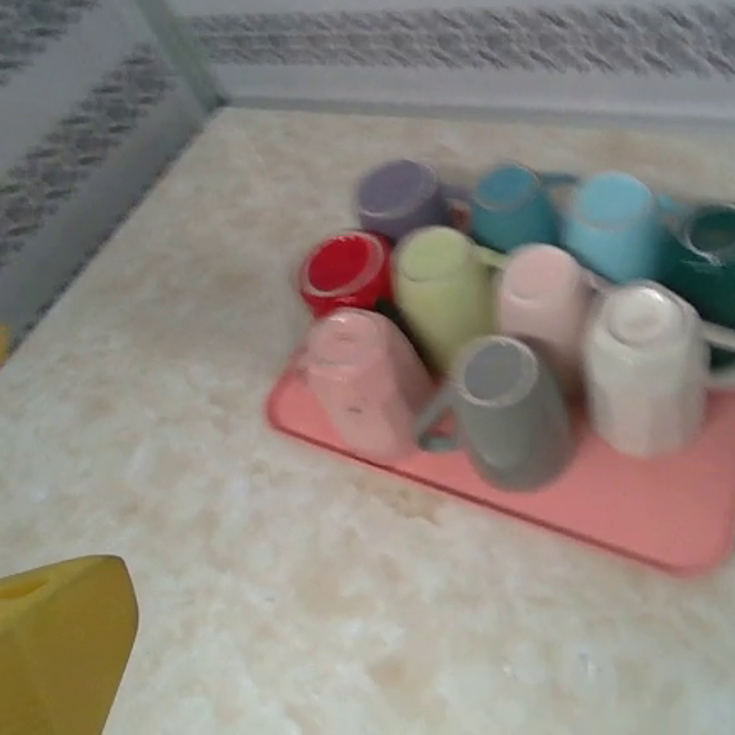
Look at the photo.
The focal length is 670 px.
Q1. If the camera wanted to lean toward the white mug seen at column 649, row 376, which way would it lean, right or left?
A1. right

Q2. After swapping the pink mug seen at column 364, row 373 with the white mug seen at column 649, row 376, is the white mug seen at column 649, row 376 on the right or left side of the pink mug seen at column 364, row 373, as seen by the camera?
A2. left

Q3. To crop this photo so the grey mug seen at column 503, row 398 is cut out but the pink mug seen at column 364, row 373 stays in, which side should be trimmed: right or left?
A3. right

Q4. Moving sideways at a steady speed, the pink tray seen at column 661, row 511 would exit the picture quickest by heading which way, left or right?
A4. right

